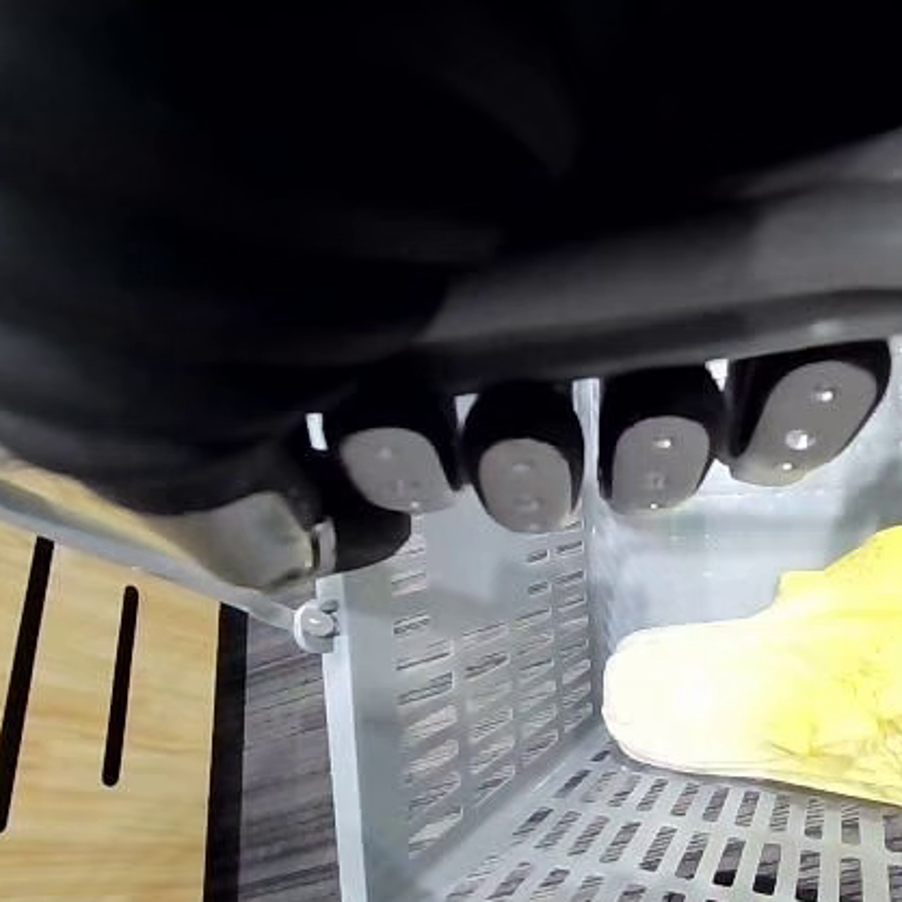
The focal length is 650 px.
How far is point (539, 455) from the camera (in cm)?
8.2
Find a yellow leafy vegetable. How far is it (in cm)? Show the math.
Position in the image: (861, 686)
Opposite edges: (809, 787), (853, 553)
Size in the image = sqrt((853 - 809)^2 + (787 - 553)^2) = 238 px
Physical size ≈ 10.8 cm
Depth = focal length * physical size / size in the image = 650 * 10.8 / 238 = 29.5 cm
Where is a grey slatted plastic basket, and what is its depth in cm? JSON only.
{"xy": [550, 877], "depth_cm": 26.1}
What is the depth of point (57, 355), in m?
0.055
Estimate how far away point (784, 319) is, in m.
0.066
